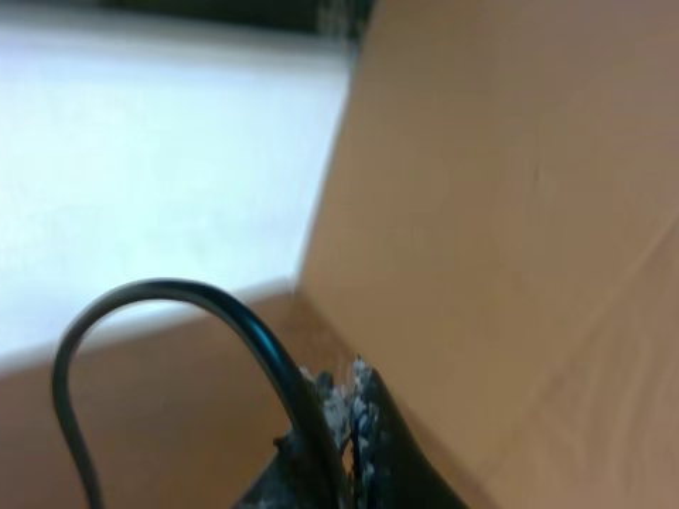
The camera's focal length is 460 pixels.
**Can you tell how far the spot at pixel 3,85 is from the camera?
(a) 36 mm (b) 78 mm (c) 170 mm (d) 370 mm**
(d)

**Can you tell how far the spot at pixel 590,200 is from the camera?
(a) 87 mm (b) 147 mm (c) 418 mm (d) 248 mm**
(c)

**Can you tell how far the spot at pixel 324,280 is from the camera?
(a) 3583 mm (b) 735 mm (c) 1246 mm (d) 2113 mm**
(b)

**Can you tell how far the spot at pixel 436,61 is from the camera?
(a) 919 mm (b) 508 mm**
(b)

**Can you tell how far the spot at pixel 252,139 is from the camera?
(a) 951 mm (b) 559 mm**
(b)

**Can you tell how far the spot at pixel 509,320 is from the camera?
(a) 505 mm (b) 246 mm**
(a)

**Work out how far the spot at pixel 412,123 is from the camera's viewpoint.
(a) 547 mm (b) 1109 mm (c) 270 mm**
(a)

**Kindly provide the distance between the spot at pixel 3,85 and the spot at pixel 590,200.
(a) 961 mm (b) 515 mm**
(b)

